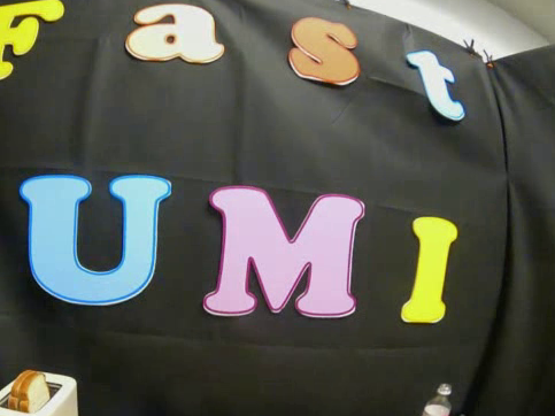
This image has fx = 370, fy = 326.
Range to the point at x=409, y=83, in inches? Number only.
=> 38.5
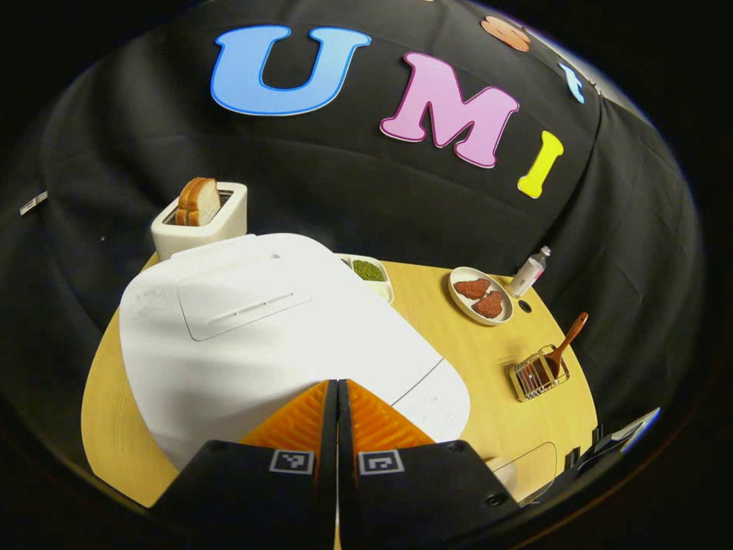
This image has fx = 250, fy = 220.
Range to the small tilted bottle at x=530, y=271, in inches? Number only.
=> 25.0
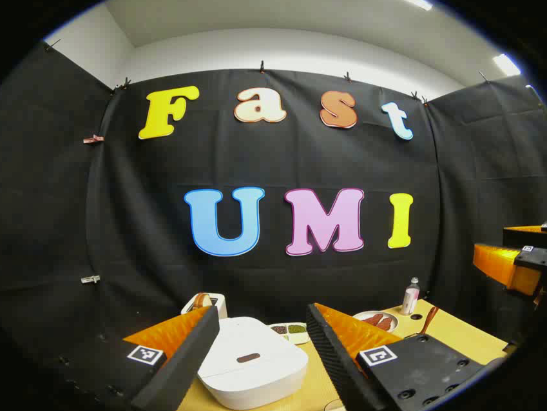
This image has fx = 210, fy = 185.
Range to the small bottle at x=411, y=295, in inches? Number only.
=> 26.0
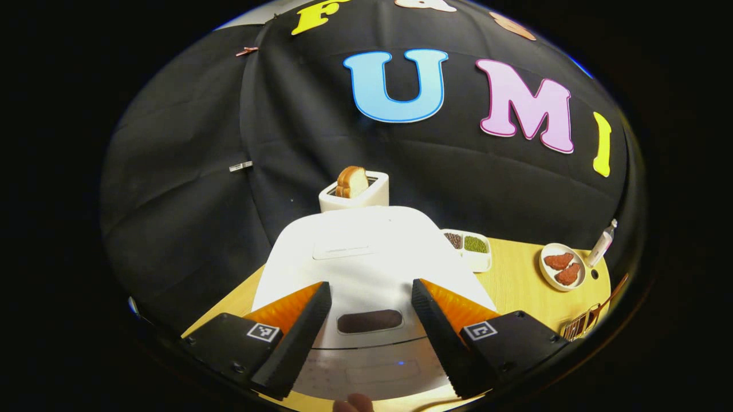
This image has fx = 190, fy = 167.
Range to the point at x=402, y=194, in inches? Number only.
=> 22.9
